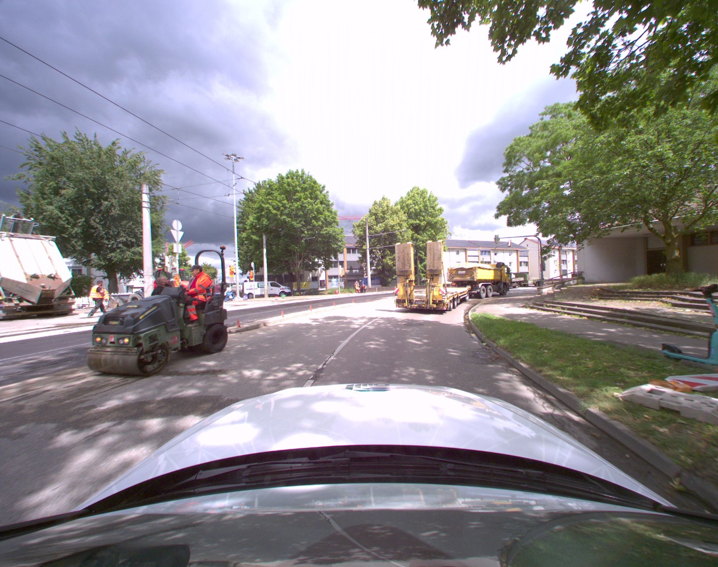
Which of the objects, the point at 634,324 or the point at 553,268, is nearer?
the point at 634,324

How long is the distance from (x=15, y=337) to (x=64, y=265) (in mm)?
8273

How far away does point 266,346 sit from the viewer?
654 centimetres

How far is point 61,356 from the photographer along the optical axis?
5.91m

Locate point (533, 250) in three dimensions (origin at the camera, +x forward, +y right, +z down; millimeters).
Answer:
(73705, 46515, -8474)

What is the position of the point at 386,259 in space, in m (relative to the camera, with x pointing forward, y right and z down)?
(39.16, 3.34, -3.27)

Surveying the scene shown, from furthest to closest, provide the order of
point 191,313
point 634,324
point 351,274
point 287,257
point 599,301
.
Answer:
point 351,274 > point 287,257 > point 599,301 > point 634,324 > point 191,313

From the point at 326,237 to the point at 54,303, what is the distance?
1996cm

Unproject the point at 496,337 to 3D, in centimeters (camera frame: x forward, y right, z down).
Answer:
(650, 321, 134)

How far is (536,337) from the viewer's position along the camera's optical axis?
6038mm

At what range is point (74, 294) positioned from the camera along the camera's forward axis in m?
14.1

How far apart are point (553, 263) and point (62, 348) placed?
84.9 meters

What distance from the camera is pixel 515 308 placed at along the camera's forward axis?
12.8m

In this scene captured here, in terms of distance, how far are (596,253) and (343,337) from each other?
957 inches

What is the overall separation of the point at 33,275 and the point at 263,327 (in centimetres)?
1266

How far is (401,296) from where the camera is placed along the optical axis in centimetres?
1319

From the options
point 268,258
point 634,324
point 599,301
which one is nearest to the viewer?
point 634,324

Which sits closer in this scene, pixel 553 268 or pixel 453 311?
pixel 453 311

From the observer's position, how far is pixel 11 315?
40.4 ft

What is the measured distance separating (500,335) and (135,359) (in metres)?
7.49

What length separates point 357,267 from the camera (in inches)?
1997

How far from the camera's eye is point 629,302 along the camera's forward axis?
33.1 ft
